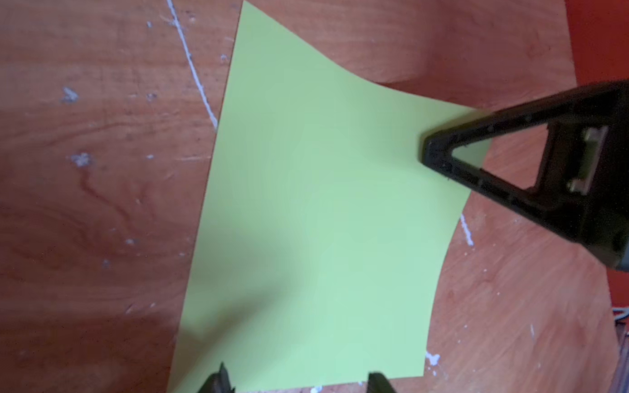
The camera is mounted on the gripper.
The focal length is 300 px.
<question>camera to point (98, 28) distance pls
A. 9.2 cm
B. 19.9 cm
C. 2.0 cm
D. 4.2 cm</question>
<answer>A</answer>
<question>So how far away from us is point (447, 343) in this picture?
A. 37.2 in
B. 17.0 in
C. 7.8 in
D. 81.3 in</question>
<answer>C</answer>
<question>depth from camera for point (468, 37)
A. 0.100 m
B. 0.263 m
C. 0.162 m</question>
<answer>B</answer>
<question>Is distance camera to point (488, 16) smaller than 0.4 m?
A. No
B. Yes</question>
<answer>B</answer>
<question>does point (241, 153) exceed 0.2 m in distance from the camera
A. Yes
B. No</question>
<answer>B</answer>
